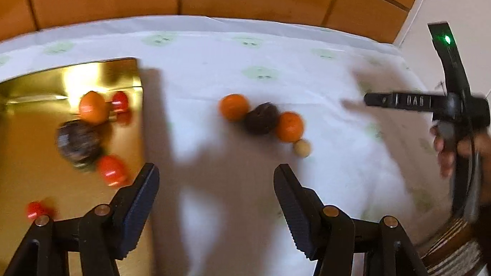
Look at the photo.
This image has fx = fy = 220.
The true width of the dark fruit located at <262, 119> is 4 cm.
Of the red tomato located at <111, 167> and the dark fruit located at <262, 119>, nearest the camera position is the red tomato.
The depth of the gold tray is 25 cm.
